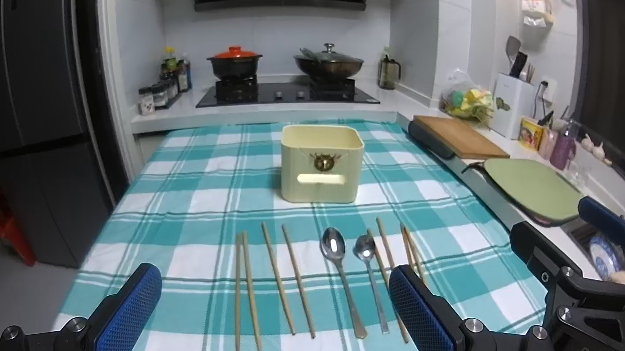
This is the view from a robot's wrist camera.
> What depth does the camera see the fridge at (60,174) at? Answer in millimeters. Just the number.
943
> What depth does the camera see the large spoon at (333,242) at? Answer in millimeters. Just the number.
433
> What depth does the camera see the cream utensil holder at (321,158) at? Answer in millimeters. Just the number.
504
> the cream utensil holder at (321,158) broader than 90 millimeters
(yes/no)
Yes.
